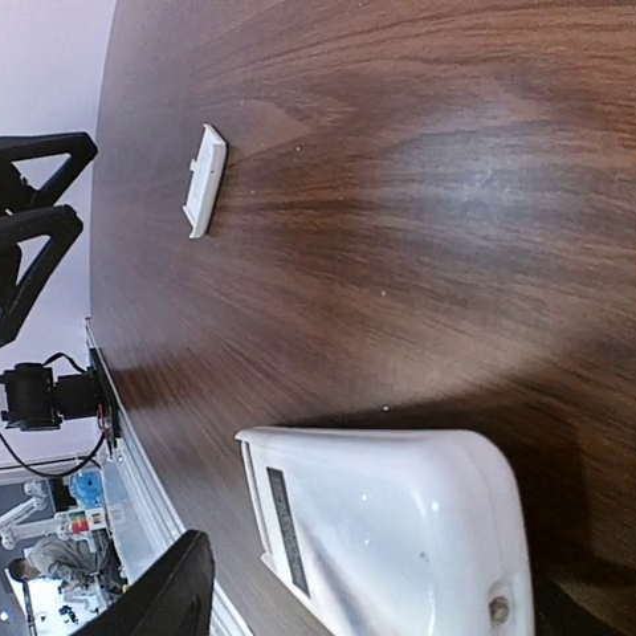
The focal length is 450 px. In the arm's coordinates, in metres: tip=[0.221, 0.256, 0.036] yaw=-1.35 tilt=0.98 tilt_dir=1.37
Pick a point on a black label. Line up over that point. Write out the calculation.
Black label: at (276, 477)
Where the gripper would land: (340, 555)
Error right in the image ≈ -0.031 m
Error up in the image ≈ 0.009 m
Image right, in the arm's axes = (cos(yaw), sin(yaw)) = (cos(-1.35), sin(-1.35)) = (0.219, -0.976)
Image up, in the arm's axes = (-sin(yaw), cos(yaw)) = (0.976, 0.219)
Move = error right × image right + error up × image up = -0.031 × (0.219, -0.976) + 0.009 × (0.976, 0.219) = (0.002, 0.032) m
Goal = tip + move = (0.221, 0.256) + (0.002, 0.032) = (0.223, 0.288) m
Length of the move = √(0.002² + 0.032²) = 0.032 m
Lined up to begin with (within 0.02 m)? 0.032 ≥ 0.02, so no
